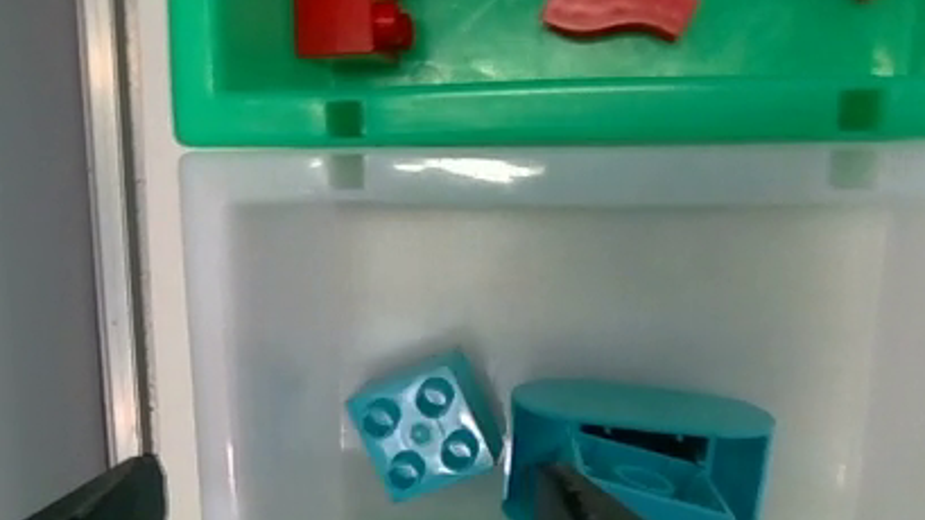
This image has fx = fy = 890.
If the robot was trying to centre the white bin at pixel 844,288, did its aim overshoot to the right?
A) no B) yes
=> A) no
If this photo were printed mirror-reversed across a two-page spread, which page would the white bin at pixel 844,288 be on, right or left?
A) right B) left
=> B) left
